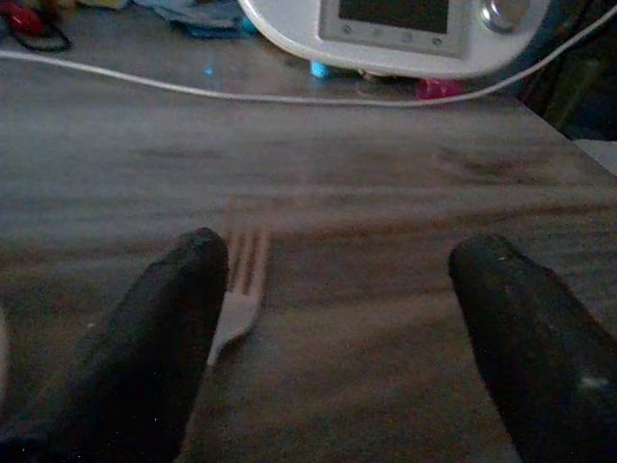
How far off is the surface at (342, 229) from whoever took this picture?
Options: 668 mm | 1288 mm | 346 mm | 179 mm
179 mm
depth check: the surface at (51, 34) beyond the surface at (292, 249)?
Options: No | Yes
Yes
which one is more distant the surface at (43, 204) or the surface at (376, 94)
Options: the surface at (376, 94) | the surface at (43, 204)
the surface at (376, 94)
